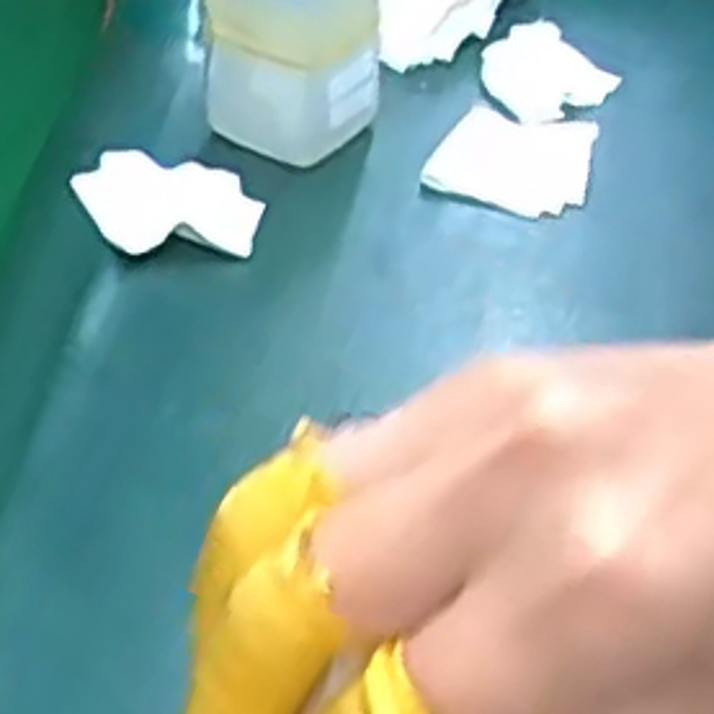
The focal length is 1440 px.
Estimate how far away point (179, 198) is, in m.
0.526
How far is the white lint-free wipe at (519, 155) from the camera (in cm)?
55.2
